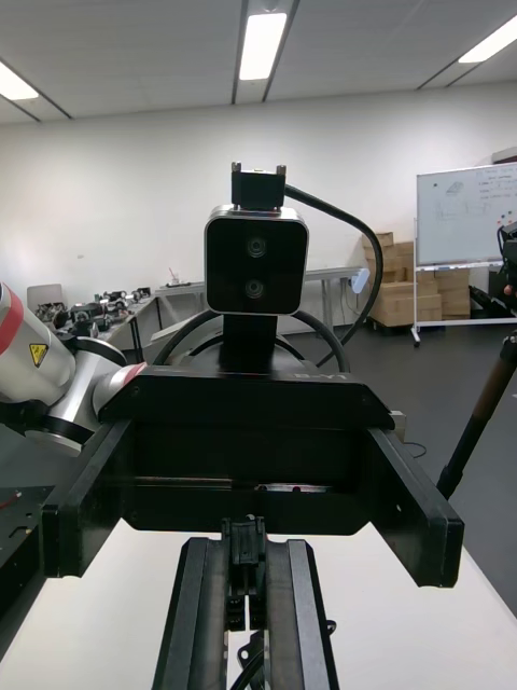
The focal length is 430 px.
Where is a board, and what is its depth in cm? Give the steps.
Position in the image: (452, 217)
Edge pixels: (466, 169), (466, 261)
Apparent span = 261 - 169 = 92 px
Actual span ≈ 88.8 cm
Depth = focal length · actual span / apparent span = 430 · 88.8 / 92 = 415.0 cm
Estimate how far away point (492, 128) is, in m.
4.798
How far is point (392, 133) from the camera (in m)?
4.765
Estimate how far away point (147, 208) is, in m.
4.790
